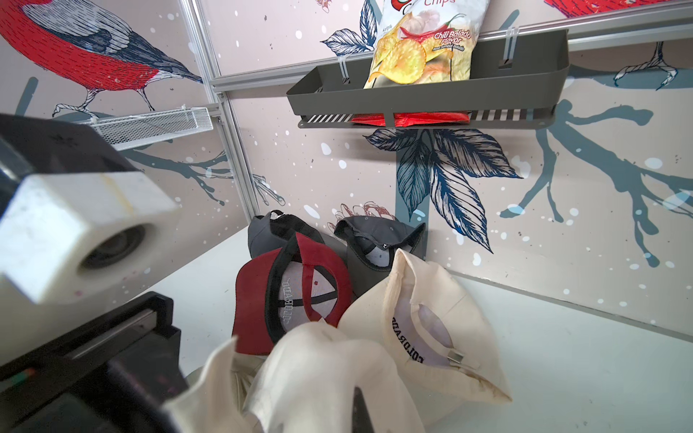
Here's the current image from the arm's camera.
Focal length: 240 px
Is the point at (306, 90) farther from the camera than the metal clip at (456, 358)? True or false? True
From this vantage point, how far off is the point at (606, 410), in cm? 31.7 cm
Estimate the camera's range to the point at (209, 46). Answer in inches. 26.9 in
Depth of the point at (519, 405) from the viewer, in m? 0.330 m
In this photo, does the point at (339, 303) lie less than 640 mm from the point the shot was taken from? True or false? True
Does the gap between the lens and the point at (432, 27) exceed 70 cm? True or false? False
